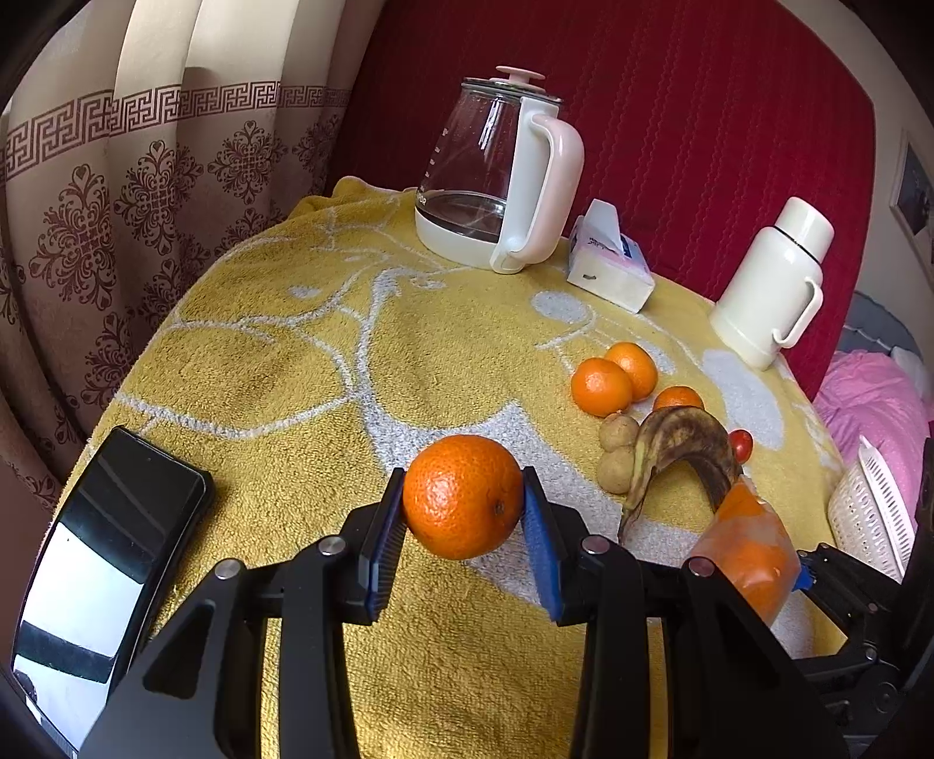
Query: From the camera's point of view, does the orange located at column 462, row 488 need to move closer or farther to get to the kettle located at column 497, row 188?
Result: Farther
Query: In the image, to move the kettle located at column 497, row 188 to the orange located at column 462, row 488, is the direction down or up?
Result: Down
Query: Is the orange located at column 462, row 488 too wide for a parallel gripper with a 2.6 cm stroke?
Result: Yep
